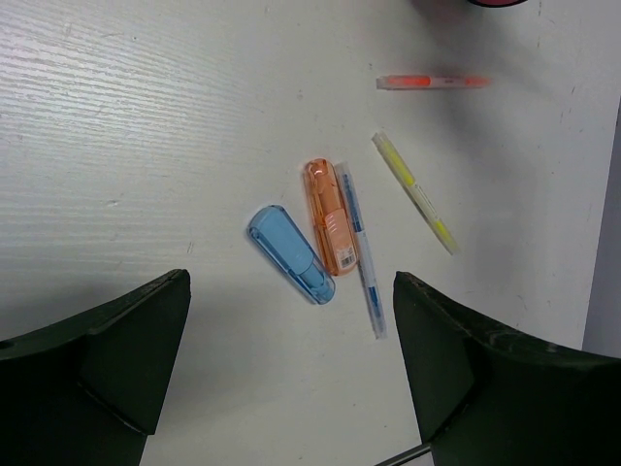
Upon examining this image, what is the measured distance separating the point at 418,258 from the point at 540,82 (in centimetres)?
27.1

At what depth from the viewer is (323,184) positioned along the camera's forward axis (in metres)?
0.26

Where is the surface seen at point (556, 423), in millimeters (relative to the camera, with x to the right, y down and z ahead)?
(38, 28, 56)

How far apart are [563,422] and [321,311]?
0.23 meters

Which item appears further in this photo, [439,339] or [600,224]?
[600,224]

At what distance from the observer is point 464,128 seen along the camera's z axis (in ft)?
1.18

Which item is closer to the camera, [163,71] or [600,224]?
[163,71]

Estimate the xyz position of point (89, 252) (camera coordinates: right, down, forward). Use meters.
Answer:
(-0.110, 0.008, 0.195)

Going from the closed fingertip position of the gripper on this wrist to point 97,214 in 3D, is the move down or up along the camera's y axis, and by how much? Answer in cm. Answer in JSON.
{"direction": "up", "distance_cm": 2.8}

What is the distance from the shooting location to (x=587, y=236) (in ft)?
1.84

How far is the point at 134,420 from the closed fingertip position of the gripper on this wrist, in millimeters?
70

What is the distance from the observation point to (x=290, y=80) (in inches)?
9.77

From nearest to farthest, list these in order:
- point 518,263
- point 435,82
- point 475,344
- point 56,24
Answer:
point 475,344, point 56,24, point 435,82, point 518,263

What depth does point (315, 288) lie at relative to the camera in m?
0.27

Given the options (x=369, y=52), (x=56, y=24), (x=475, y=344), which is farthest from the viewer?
(x=369, y=52)

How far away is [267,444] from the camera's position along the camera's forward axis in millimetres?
274

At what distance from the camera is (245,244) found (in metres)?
0.24

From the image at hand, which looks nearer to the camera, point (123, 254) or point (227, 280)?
point (123, 254)

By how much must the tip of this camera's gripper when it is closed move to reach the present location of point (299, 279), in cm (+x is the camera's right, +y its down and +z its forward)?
(0.3, 1.2, 11.2)

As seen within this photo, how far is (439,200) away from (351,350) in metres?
0.16

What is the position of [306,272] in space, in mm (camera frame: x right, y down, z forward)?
(2, 24, 260)

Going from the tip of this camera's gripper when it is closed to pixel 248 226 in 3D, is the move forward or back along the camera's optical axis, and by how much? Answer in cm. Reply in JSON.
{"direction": "forward", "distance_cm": 9.5}

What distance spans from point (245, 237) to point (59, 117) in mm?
117

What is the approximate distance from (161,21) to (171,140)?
62mm

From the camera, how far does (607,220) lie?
607 mm

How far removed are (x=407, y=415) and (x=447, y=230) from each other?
18.1 cm

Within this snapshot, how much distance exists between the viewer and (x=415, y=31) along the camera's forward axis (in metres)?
0.31
